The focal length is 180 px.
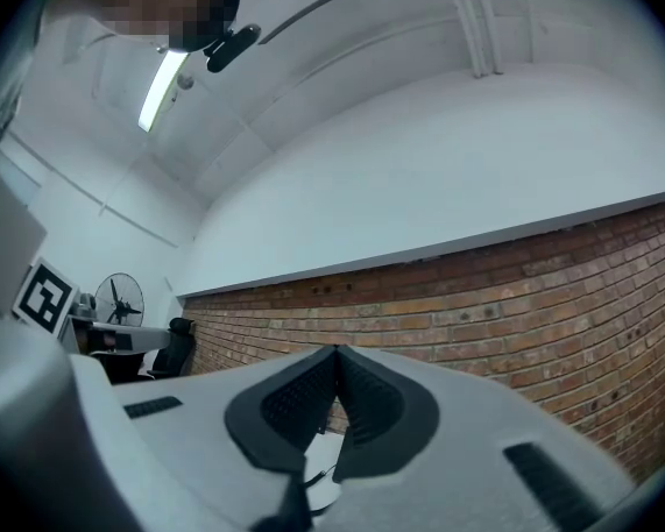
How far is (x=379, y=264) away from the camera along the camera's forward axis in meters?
0.687

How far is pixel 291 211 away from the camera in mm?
1059

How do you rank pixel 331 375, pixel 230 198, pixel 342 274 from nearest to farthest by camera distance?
pixel 331 375
pixel 342 274
pixel 230 198

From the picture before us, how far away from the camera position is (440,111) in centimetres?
72.3

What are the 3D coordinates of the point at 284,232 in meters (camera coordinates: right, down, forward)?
(-0.282, -0.198, 1.005)

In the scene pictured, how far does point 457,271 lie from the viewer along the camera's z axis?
22.16 inches

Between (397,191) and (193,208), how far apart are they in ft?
11.254

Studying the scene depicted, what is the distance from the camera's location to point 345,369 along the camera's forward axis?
9.8 cm

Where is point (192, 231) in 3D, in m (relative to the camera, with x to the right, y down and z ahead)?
(-2.383, -0.578, 2.515)

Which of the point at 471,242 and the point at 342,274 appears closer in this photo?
the point at 471,242

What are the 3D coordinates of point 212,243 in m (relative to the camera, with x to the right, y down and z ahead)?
(-1.353, -0.241, 1.758)

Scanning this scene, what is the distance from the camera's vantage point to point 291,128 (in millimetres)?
1610

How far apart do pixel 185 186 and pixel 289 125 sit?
2370 millimetres

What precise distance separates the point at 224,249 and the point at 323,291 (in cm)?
115.4

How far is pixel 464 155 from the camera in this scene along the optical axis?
558mm

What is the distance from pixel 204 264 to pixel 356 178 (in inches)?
69.33

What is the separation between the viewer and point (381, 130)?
36.28 inches

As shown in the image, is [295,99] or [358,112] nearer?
[358,112]

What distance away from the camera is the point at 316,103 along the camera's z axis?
1351 mm

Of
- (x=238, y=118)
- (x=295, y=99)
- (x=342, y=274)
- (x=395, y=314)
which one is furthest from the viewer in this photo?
(x=238, y=118)

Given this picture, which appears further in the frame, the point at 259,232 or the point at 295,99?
the point at 295,99

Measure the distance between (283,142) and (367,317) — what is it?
2.101 metres

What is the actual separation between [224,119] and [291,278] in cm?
221.6
